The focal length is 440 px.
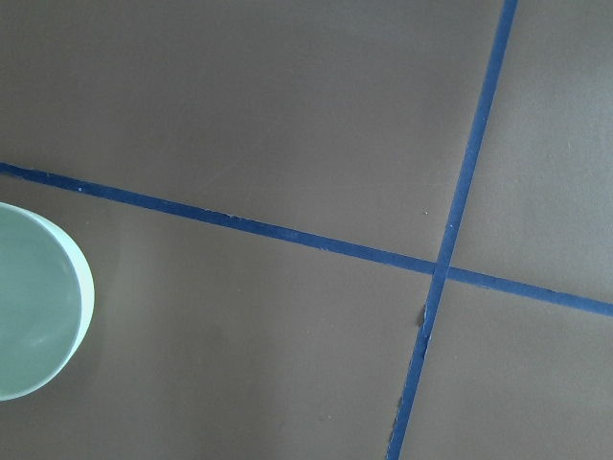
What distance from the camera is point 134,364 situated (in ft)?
1.148

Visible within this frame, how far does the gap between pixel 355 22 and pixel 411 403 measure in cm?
29.7

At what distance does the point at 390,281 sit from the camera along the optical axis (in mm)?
344

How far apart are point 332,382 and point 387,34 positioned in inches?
10.69

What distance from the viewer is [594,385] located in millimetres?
348

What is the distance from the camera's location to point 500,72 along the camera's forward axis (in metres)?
0.334

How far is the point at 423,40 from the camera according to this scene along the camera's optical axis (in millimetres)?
333

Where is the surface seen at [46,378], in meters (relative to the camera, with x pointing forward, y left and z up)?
(0.293, 0.173, -0.099)

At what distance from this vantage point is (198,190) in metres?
0.341

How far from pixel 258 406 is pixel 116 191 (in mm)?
202

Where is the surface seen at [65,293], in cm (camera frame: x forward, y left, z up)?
(33.7, 18.4, -5.0)

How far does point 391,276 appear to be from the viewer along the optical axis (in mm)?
344

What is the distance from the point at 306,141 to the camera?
1.109 feet

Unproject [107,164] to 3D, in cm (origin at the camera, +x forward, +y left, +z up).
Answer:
(34.0, 15.3, 4.9)

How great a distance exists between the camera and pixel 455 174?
339 millimetres

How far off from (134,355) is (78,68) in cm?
22.5

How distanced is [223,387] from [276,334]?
60 mm

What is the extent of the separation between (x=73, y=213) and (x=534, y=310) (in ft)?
1.203
